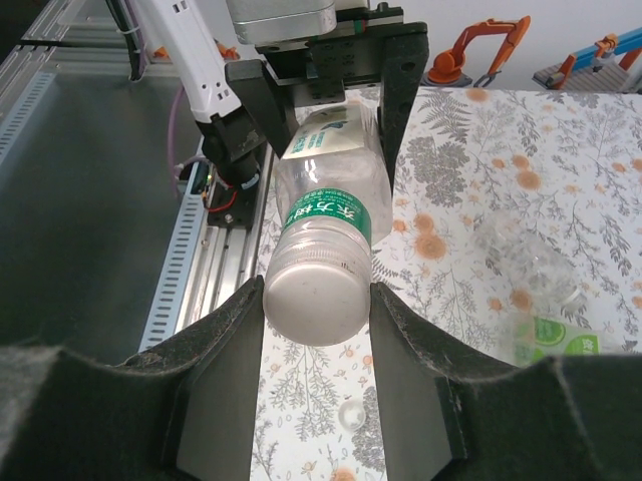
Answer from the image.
The white bottle cap at (312, 311) and the green label at (581, 344) are 446mm apart.
As the crow flies, point (93, 150) to the small pale round cap at (354, 414) is 616mm.
distance from point (474, 157) to point (69, 127) is roughly 735mm
The range from the camera to the small pale round cap at (354, 414) is 468mm.
Going straight from point (170, 286) to point (516, 343) covers 475mm.
Point (474, 157) is more remote from the camera than the white bottle cap at (312, 311) by 539mm.
When the green label at (581, 344) and point (93, 150) are compared by camera distance, the farther is point (93, 150).
The estimated depth of point (376, 327) from the camera is 129mm.
